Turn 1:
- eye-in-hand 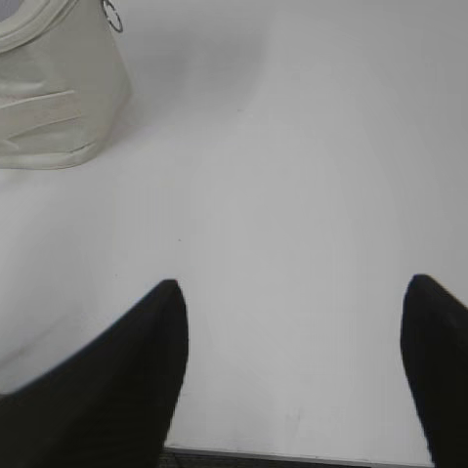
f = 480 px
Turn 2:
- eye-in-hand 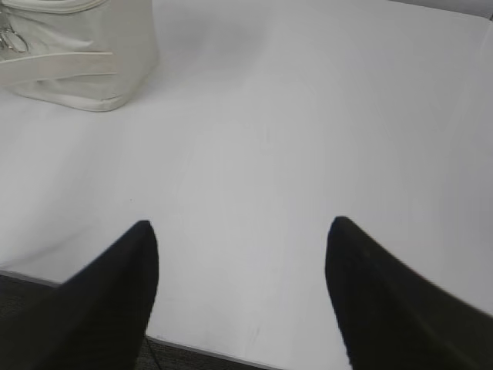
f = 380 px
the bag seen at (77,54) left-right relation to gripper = Left.
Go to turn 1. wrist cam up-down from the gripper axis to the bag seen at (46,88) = Up: 0.5in.
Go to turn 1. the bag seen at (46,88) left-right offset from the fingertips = Left: 7.0in.
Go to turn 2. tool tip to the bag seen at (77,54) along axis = 11.2in.
